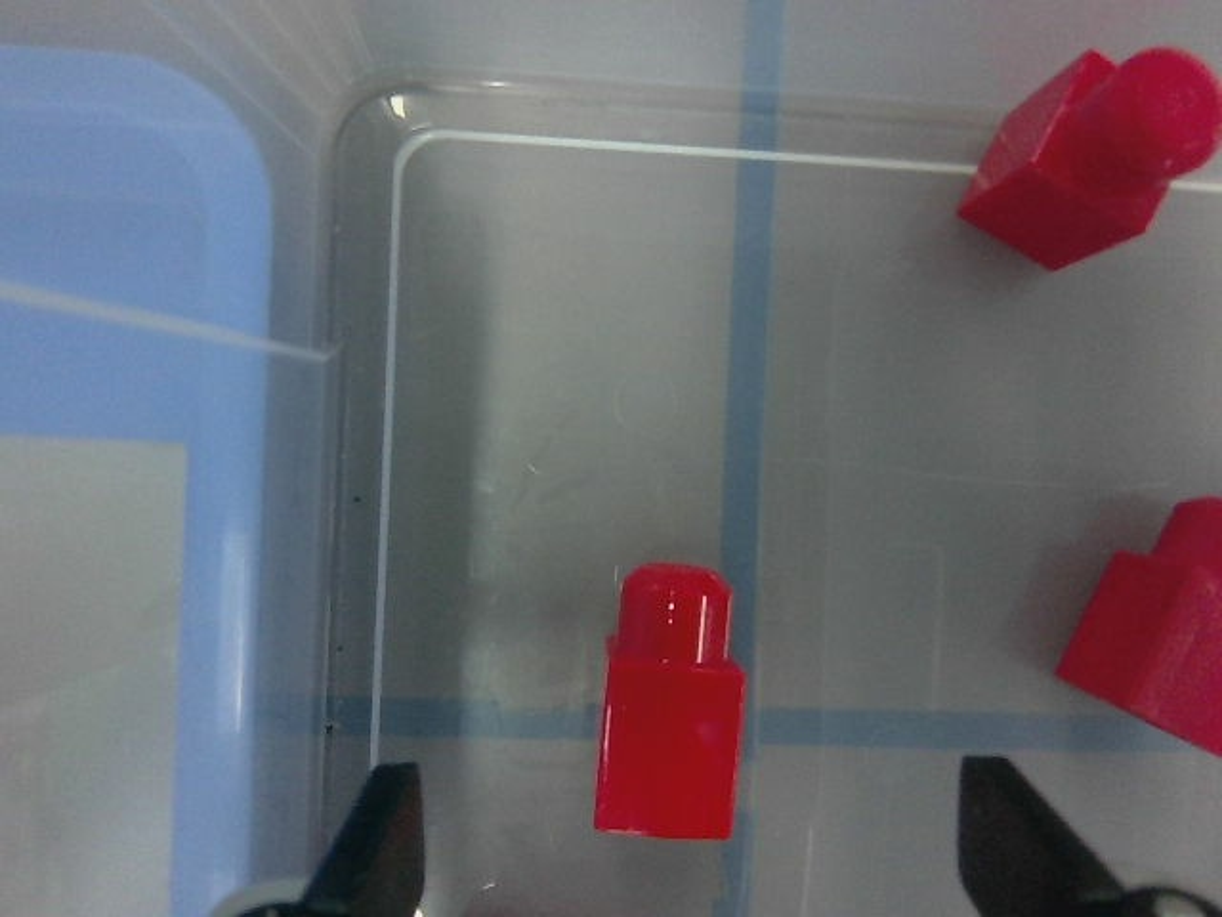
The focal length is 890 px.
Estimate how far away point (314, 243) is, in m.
0.220
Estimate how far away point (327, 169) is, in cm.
22.2
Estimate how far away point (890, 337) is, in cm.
23.2
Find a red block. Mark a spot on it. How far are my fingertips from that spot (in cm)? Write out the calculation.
Where the fingertips would meet: pixel (684, 779), depth ≈ 16.0 cm
Red block: pixel (669, 713), depth ≈ 19.2 cm
Forward = object depth - fingertip depth = 19.2 - 16.0 = 3.2 cm
Right of the fingertips ≈ -0.1 cm
Down from the fingertips ≈ -0.3 cm
Distance = √(forward² + right² + down²) = √(3.2² + (-0.1)² + (-0.3)²) = 3.2 cm
